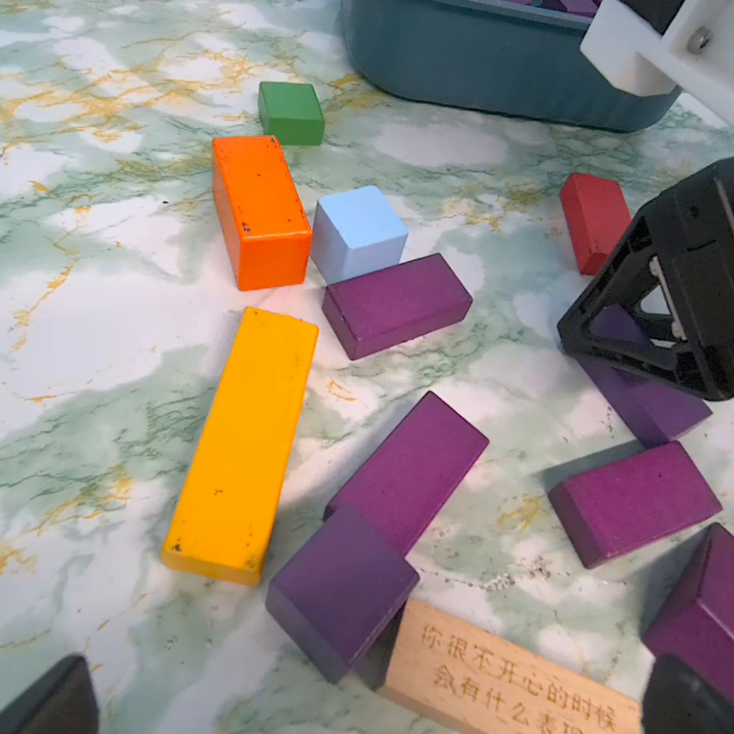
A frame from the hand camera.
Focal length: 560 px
The purple brick at x=407, y=300 width?
Options: 0.9 cm | 2.1 cm | 3.2 cm | 1.4 cm
Answer: 3.2 cm
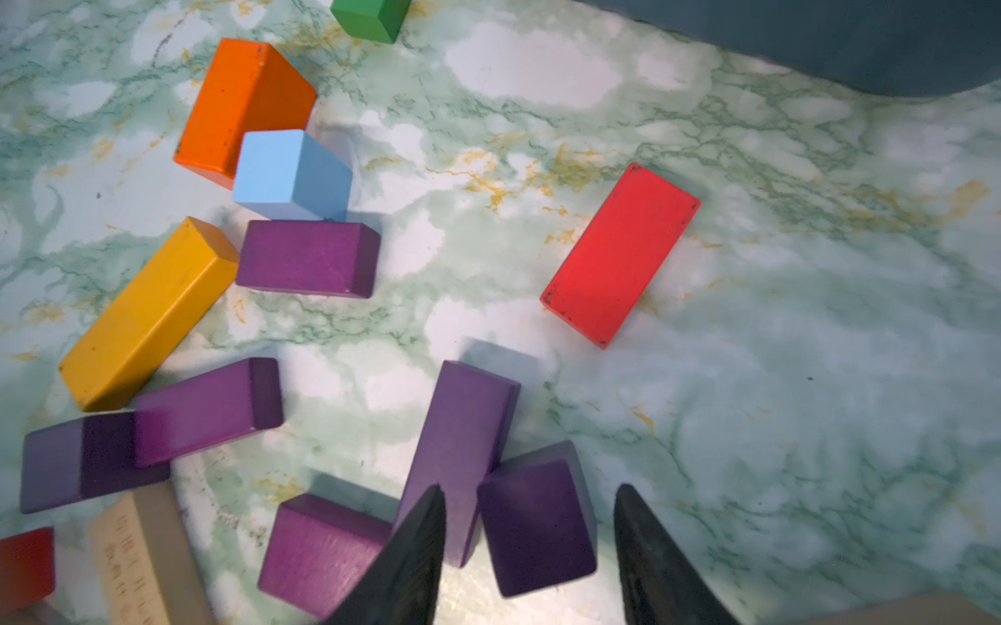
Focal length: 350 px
The purple cube at x=224, y=404 width?
Options: 6.0 cm | 2.9 cm
Answer: 2.9 cm
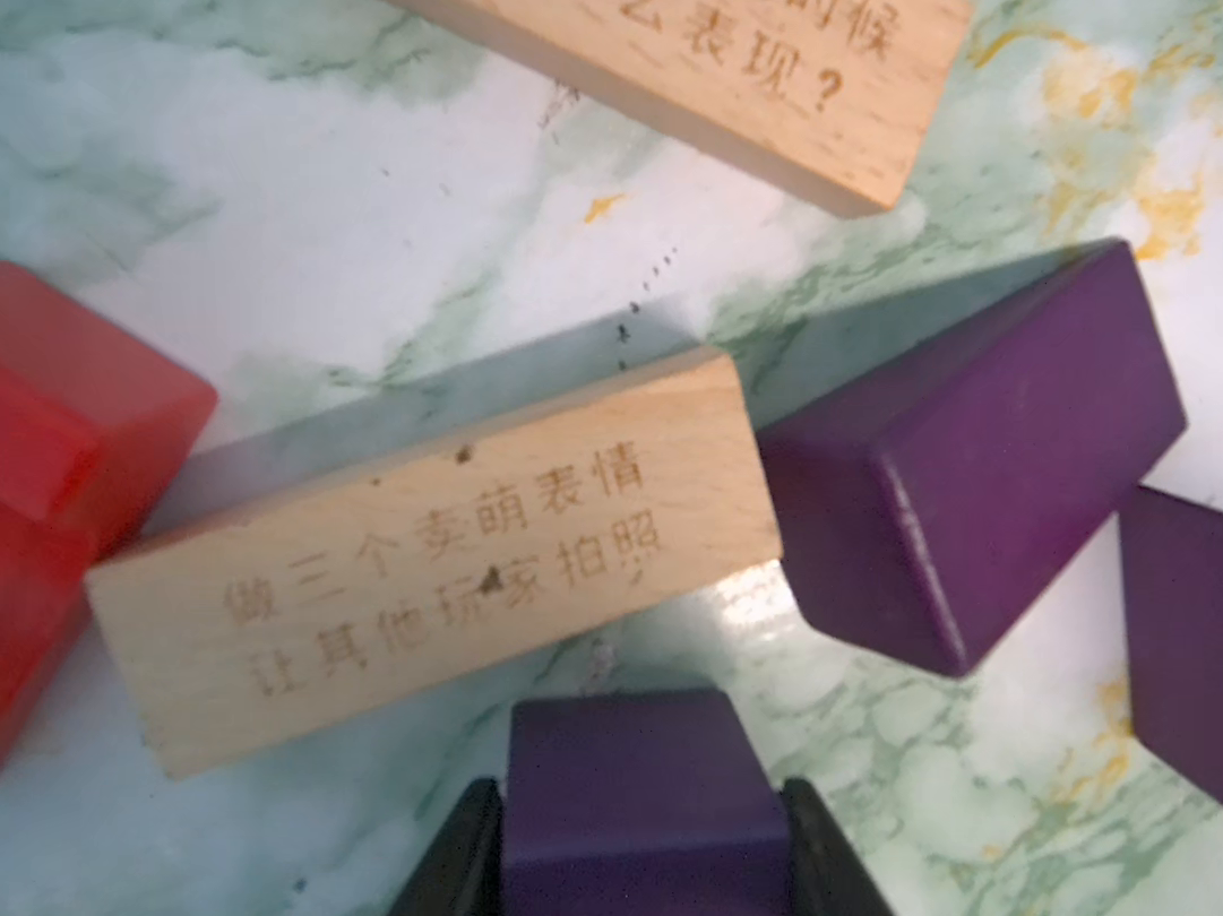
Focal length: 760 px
The tan engraved wooden block at x=312, y=604 width? [cm]
Answer: 2.6 cm
